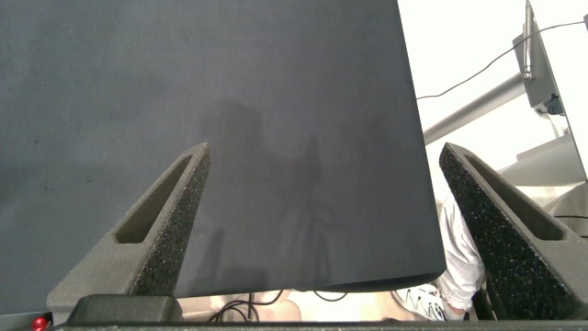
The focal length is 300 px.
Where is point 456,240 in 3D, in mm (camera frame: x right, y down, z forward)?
(506, 239, 950)

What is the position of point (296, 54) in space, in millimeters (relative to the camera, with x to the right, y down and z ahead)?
(-2, -136, 363)

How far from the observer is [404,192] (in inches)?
13.70

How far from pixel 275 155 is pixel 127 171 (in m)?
0.143

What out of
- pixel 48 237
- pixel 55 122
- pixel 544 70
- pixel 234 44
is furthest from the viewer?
pixel 544 70

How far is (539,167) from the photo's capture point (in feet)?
2.860

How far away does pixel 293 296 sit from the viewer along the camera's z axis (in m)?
1.040

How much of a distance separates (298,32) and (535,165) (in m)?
0.868

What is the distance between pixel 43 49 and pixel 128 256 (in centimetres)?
33.2

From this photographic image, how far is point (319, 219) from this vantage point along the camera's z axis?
314 mm

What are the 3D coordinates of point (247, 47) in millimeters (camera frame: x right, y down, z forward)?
(-59, -139, 349)

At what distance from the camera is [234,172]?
0.305 metres

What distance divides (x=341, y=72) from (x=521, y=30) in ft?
1.776

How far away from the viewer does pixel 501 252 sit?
0.088 metres

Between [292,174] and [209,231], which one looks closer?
[209,231]

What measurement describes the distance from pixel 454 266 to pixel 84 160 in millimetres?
1069

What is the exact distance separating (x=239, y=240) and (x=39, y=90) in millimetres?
237

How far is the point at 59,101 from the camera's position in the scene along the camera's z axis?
0.282 meters

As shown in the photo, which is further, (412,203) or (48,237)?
(412,203)

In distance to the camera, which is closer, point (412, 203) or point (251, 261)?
point (251, 261)

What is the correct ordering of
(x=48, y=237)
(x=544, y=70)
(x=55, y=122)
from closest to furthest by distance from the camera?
(x=48, y=237) < (x=55, y=122) < (x=544, y=70)

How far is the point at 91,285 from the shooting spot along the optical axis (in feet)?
0.215

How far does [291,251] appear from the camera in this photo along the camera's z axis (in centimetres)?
29.8
